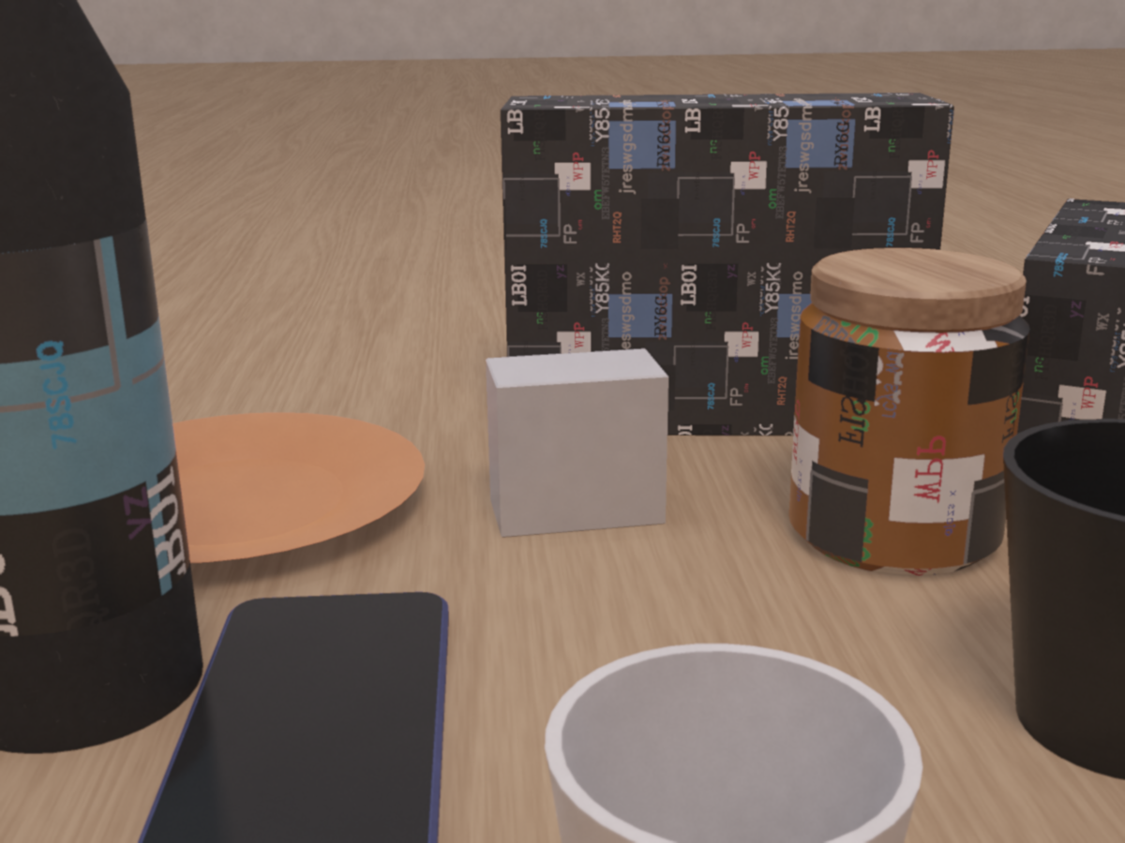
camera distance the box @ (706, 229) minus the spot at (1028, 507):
9.3 inches.
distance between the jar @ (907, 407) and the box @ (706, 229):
6.7 inches.
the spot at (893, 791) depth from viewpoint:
8.9 inches.
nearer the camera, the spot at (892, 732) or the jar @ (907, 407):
The spot at (892, 732).
